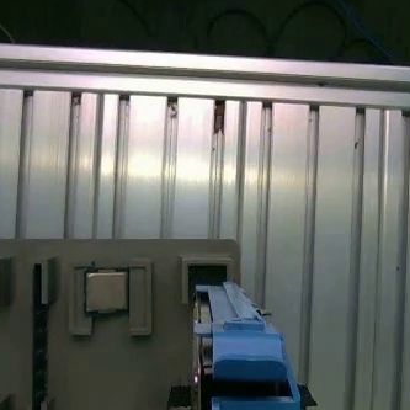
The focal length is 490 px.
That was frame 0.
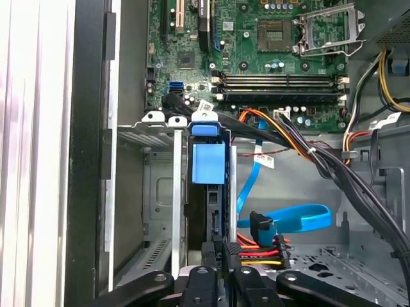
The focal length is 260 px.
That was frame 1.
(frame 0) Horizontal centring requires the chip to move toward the right.
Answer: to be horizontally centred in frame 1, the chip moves left.
